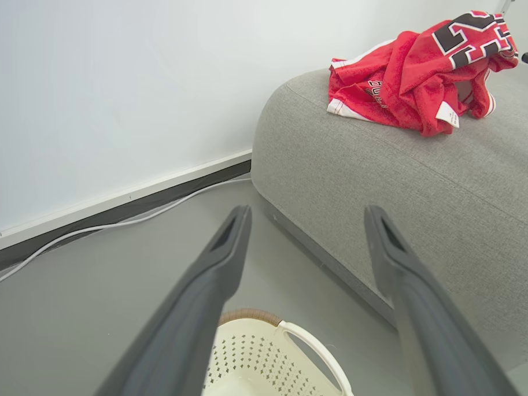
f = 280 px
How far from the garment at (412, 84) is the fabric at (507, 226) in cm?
That's roughly 18.6 centimetres.
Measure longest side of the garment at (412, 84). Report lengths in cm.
23.3 centimetres end to end.
